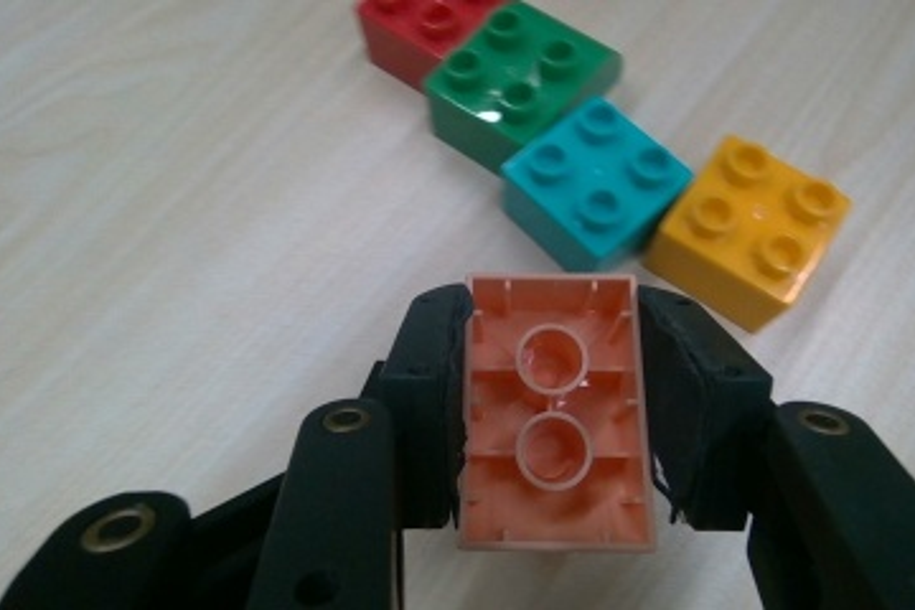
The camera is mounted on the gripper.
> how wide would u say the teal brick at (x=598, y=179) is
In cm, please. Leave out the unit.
3.5
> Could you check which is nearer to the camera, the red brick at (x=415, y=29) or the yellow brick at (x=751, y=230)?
yellow brick
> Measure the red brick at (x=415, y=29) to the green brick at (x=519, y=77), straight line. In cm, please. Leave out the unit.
3.2
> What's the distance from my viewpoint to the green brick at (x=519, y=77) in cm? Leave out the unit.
13.3
